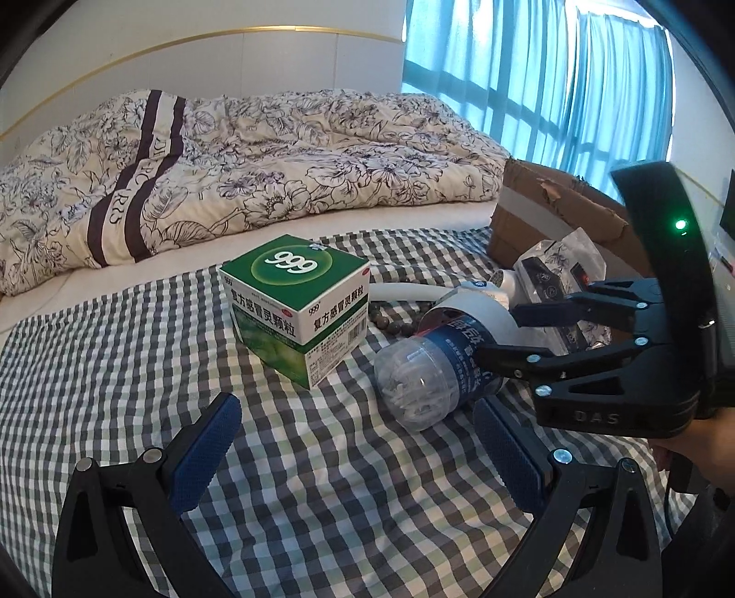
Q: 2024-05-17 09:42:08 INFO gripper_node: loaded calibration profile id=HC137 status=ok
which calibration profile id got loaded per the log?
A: The loaded calibration profile id is HC137.
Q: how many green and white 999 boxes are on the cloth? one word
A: One
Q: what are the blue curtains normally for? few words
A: Covering a window, blocking light
Q: What's the range from the camera to the checked cloth near (137, 368)?
A: The camera is 7.8 inches from the checked cloth near (137, 368).
Q: In this image, which is closer: point (527, 232) or point (404, 474)?
A: It looks like point (404, 474) is nearer.
Q: the depth at the bottle near (426, 368)?
A: It's roughly 6.4 inches from the lens.
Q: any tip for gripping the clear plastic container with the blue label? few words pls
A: Grip gently, thin plastic can crush
